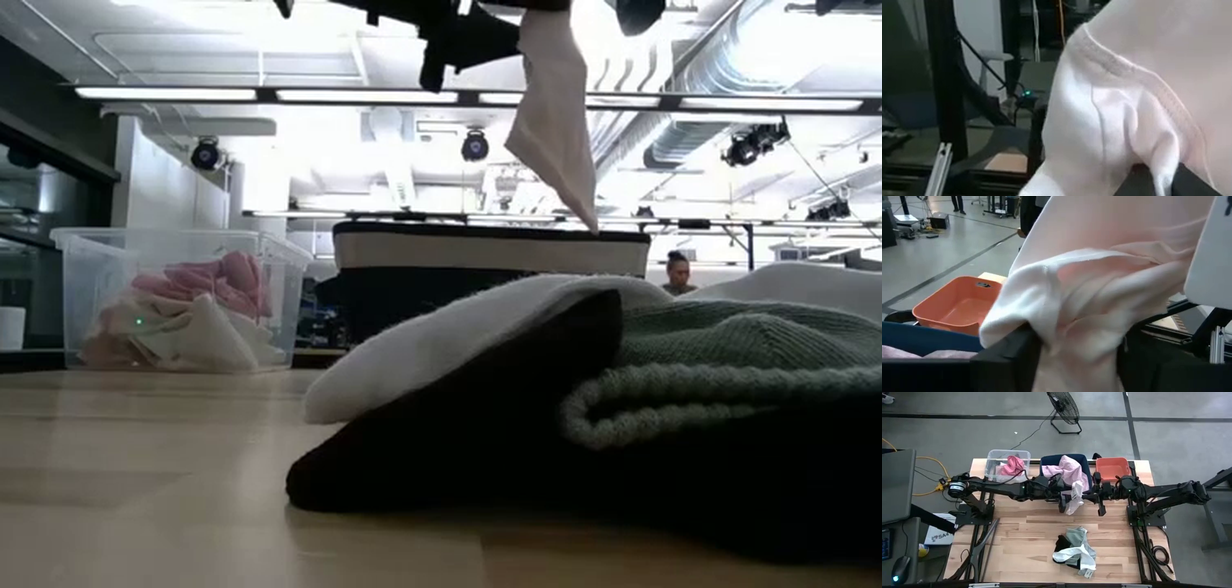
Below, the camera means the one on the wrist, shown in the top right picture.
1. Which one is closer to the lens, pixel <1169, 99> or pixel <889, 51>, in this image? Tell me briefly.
Pixel <1169, 99>.
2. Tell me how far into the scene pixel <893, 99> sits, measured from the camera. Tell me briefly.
That's 239.4 centimeters.
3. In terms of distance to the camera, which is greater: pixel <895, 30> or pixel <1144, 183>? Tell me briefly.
Pixel <895, 30>, it's more distant.
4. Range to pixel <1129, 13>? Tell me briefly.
13.0 centimeters or so.
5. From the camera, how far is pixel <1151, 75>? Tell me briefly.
Close to 12.6 centimeters.
